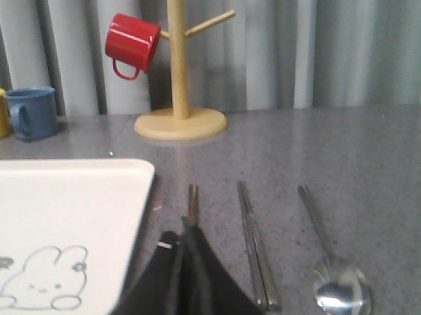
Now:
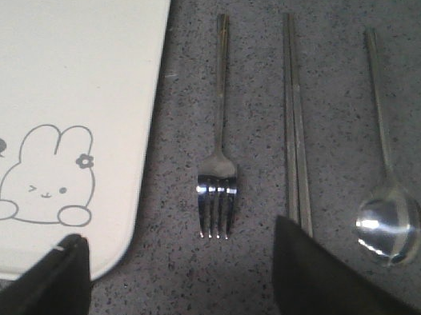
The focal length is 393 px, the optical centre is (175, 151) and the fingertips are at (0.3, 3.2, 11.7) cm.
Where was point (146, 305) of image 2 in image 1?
out of view
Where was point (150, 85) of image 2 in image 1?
[136, 220]
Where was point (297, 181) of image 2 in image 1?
[259, 268]
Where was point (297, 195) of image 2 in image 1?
[261, 277]
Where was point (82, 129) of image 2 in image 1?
[79, 247]
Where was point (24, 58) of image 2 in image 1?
[37, 212]
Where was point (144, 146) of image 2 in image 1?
[129, 255]
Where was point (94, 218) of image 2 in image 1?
[84, 303]
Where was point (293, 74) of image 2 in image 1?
[248, 209]
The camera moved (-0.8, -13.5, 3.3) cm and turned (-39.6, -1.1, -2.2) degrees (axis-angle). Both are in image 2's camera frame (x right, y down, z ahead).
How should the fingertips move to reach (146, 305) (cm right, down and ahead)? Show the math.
Same point in image 1: out of view, so can't triangulate
Depth by eye ~ 21.6 cm
Right of the camera = (x - centre x) * depth / focal length = (146 - 175) * 21.6 / 393 = -1.6 cm
Down from the camera = (y - centre y) * depth / focal length = (305 - 151) * 21.6 / 393 = 8.5 cm
Offset = (right, down, depth) - fingertips = (-1.6, 8.5, 21.6) - (0.3, 3.2, 11.7) = (-1.9, 5.3, 9.9) cm
Between the fingers? no
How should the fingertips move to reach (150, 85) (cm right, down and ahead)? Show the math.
Same point in image 1: (136, 220)
Lens distortion: small
With the camera's turn undone = (136, 220) rotated by (39.6, 1.1, 2.2) degrees = (142, -74)
Parallax in y = -74 - 85 = -159 px
Pixels from centre = -74 - 151 = -225 px
Depth = (focal length * move down - pixels from centre * move ahead) / parallax = (393 * (-13.5) - (-225) * 3.3) / (-159) = (-5305.5 - (-742.5)) / (-159) = -4563 / (-159) = 28.7 cm
Right of the camera = (x - centre x) * depth / focal length = (150 - 175) * 28.7 / 393 = -1.8 cm
Down from the camera = (y - centre y) * depth / focal length = (85 - 151) * 28.7 / 393 = -4.8 cm
Offset = (right, down, depth) - fingertips = (-1.8, -4.8, 28.7) - (0.3, 3.2, 11.7) = (-2.1, -8.0, 17.0) cm
Between the fingers? no
